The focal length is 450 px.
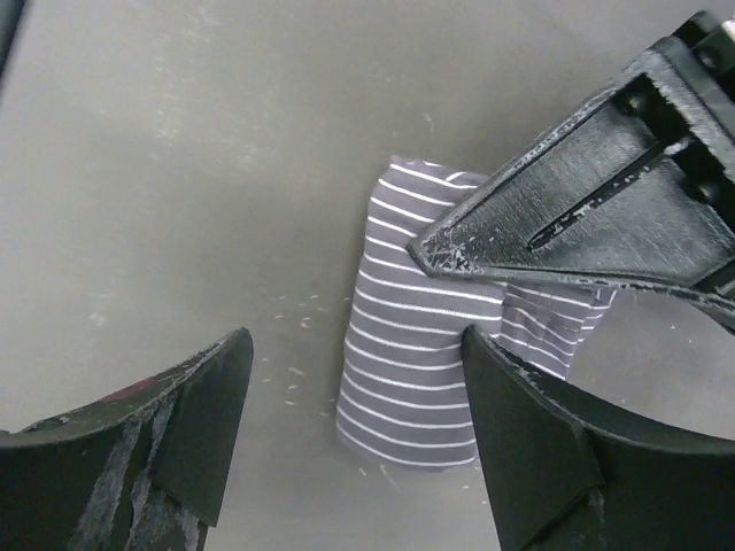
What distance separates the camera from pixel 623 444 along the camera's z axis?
0.201ft

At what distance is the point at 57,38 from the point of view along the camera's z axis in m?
0.131

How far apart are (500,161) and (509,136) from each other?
11mm

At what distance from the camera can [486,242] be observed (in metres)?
0.139

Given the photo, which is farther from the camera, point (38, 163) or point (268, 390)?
point (268, 390)

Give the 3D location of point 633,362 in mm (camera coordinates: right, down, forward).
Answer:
(136, 42, 229)

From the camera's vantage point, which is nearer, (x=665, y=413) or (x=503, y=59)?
(x=503, y=59)

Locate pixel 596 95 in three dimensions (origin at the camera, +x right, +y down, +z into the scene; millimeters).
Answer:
(60, -48, 116)

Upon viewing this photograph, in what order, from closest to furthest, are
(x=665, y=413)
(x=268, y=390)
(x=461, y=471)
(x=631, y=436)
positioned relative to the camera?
(x=631, y=436)
(x=268, y=390)
(x=461, y=471)
(x=665, y=413)

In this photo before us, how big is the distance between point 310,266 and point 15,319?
0.313ft

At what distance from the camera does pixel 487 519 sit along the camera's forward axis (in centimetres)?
21.7

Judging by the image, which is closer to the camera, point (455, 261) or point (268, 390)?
point (455, 261)

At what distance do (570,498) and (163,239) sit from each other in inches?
5.36

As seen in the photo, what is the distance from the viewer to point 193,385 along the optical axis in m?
0.098

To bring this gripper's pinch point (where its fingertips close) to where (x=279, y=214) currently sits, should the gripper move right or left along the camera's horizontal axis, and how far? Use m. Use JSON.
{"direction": "left", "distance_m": 0.027}

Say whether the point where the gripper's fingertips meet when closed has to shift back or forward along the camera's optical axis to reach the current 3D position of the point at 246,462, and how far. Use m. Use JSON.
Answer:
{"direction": "forward", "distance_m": 0.024}

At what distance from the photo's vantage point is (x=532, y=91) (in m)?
0.183

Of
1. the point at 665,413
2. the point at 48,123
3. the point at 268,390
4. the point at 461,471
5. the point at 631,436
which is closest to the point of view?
the point at 631,436

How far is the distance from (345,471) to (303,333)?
0.064 meters

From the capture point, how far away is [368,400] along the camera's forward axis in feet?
0.519

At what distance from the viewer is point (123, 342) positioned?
0.497 feet

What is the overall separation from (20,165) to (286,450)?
13.2 cm

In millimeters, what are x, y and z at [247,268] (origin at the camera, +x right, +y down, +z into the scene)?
(-43, -4, 160)

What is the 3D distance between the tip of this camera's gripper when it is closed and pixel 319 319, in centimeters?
2.8

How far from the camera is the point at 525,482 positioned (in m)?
0.094

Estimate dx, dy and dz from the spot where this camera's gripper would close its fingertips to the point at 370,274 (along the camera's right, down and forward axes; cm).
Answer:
(0.5, -2.2, 0.7)

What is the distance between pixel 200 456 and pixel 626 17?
231 mm
